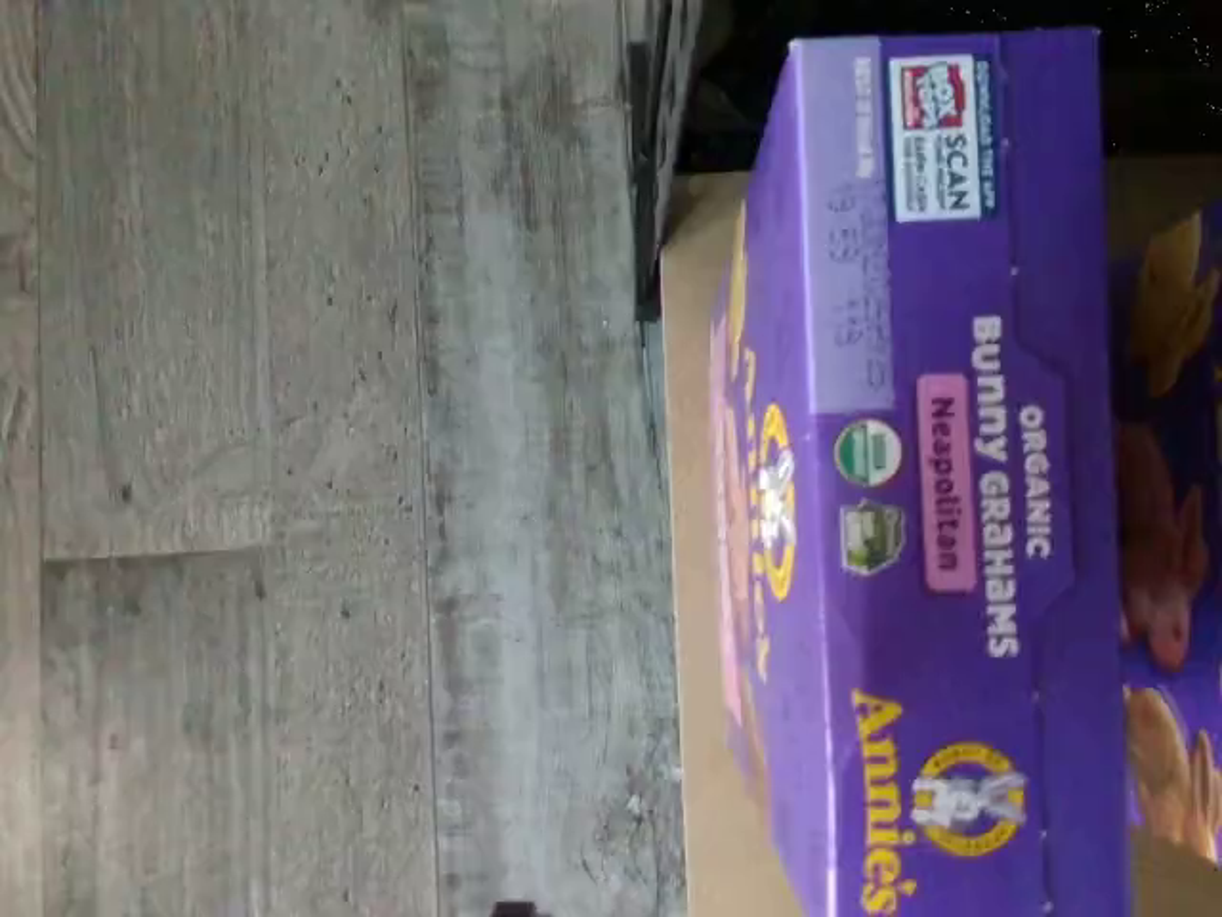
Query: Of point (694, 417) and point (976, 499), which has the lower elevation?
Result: Point (694, 417) is lower.
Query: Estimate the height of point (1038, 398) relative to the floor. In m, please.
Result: It's 0.276 m up.
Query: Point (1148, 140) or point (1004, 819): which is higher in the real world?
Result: Point (1004, 819) is higher.
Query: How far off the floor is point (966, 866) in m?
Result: Its height is 0.273 m.
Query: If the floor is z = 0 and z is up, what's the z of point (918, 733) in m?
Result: Its height is 0.274 m.
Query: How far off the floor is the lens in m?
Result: It's 0.440 m up.
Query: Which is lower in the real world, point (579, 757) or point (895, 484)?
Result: It's point (579, 757).
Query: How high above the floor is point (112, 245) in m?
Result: It's 0.000 m up.
